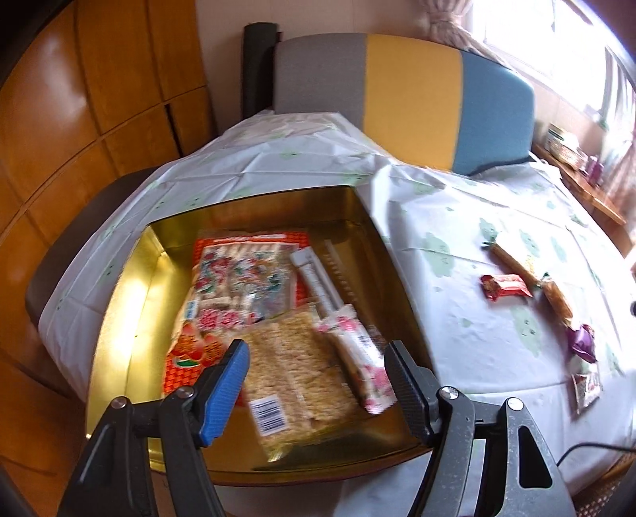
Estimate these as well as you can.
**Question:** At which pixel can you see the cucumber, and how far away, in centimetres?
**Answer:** Can't see any cucumber

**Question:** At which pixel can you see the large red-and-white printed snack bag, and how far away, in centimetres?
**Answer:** (235, 286), 23.3 cm

